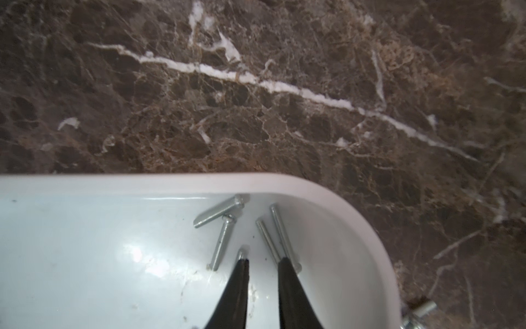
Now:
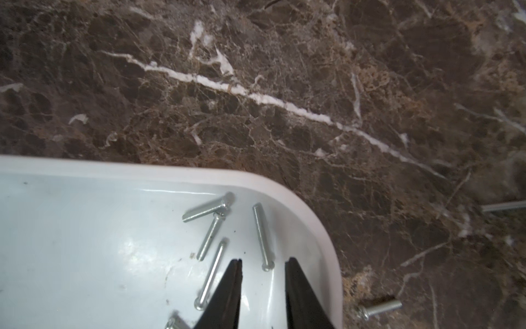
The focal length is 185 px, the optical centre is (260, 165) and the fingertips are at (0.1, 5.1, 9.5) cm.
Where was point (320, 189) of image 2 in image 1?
[344, 182]
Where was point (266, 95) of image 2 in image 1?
[278, 82]
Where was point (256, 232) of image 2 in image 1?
[277, 235]
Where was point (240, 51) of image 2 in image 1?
[247, 34]
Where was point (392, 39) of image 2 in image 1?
[415, 9]
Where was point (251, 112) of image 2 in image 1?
[263, 102]
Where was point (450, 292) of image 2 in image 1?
[486, 282]
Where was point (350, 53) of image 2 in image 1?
[369, 28]
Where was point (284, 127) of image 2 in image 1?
[300, 117]
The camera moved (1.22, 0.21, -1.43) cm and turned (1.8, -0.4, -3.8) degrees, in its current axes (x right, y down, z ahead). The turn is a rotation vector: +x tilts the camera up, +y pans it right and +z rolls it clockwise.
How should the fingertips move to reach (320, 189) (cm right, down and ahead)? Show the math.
Match in image 1: (344, 182)
Lens distortion: small
Corrected for the turn = (344, 182) rotated by (-1.8, 0.4, 3.8) degrees = (344, 194)
Disparity in x = 344 - 320 = 24 px
Pixels from centre = 344 - 260 = 84 px
Depth = (focal length × move right - pixels from centre × move ahead) / disparity = (185 × 1.22 - 84 × (-1.43)) / 24 = (225.7 - (-120.12)) / 24 = 345.82 / 24 = 14.4 cm
Right of the camera ≈ 4.7 cm
Down from the camera ≈ 1.7 cm
From the fingertips = (right, down, depth) - fingertips = (4.7, 1.7, 14.4) - (0.1, 5.1, 9.5) = (4.6, -3.4, 4.9) cm
Would closing now pinch that exact spot? no
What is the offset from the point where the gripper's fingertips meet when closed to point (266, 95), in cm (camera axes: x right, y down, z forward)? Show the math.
Match in image 1: (278, 82)
Lens distortion: small
Corrected for the turn = (278, 82) rotated by (-1.8, 0.4, 3.8) degrees = (284, 90)
Disparity in x = 284 - 266 = 18 px
Pixels from centre = 284 - 260 = 24 px
Depth = (focal length × move right - pixels from centre × move ahead) / disparity = (185 × 1.22 - 24 × (-1.43)) / 18 = (225.7 - (-34.32)) / 18 = 260.02 / 18 = 14.4 cm
Right of the camera ≈ 0.4 cm
Down from the camera ≈ -5.0 cm
From the fingertips = (right, down, depth) - fingertips = (0.4, -5.0, 14.4) - (0.1, 5.1, 9.5) = (0.3, -10.1, 4.9) cm
Would closing now pinch that exact spot? no
